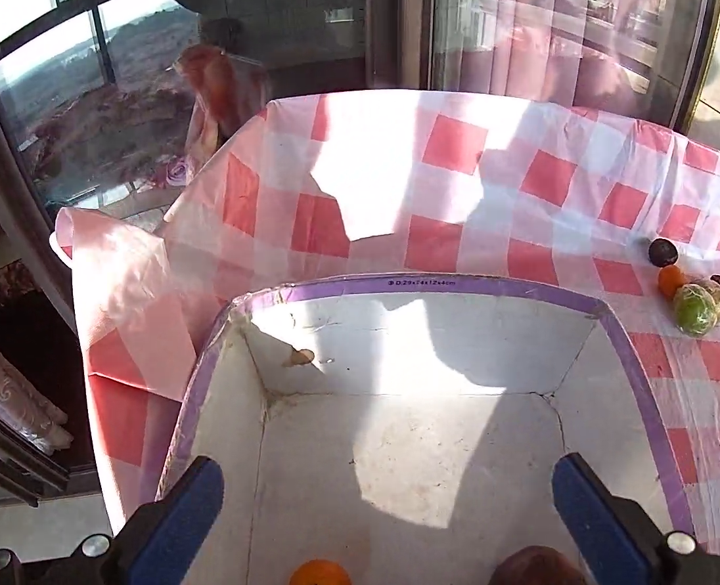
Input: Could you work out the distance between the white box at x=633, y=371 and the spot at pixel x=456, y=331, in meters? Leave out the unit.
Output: 0.12
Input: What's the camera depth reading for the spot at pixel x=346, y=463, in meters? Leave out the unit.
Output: 0.28
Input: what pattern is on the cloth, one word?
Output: checked
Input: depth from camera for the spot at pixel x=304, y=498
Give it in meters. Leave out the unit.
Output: 0.26
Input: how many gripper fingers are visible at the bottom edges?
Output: two
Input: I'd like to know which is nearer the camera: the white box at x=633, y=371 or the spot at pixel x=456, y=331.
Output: white box at x=633, y=371
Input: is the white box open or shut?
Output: open at the top
